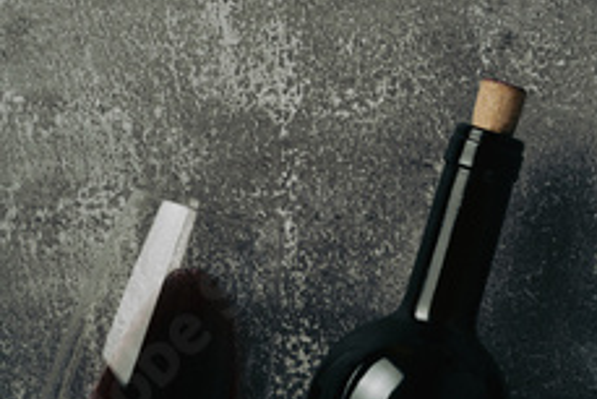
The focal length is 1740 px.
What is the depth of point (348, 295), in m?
0.786
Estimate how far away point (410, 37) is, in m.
0.784
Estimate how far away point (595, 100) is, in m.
0.777
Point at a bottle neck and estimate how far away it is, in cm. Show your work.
Position in the image: (462, 228)
Edge pixels: (436, 322), (491, 134)
Span in the image = √((491 - 436)² + (322 - 134)²) = 196 px
Actual span ≈ 7.7 cm
Distance = focal length · actual span / span in the image = 1740 · 7.7 / 196 = 68.4 cm
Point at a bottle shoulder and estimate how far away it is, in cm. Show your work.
Position in the image: (413, 379)
Edge pixels: (319, 371), (507, 389)
Span in the image = √((507 - 319)² + (389 - 371)²) = 189 px
Actual span ≈ 7.5 cm
Distance = focal length · actual span / span in the image = 1740 · 7.5 / 189 = 69.0 cm
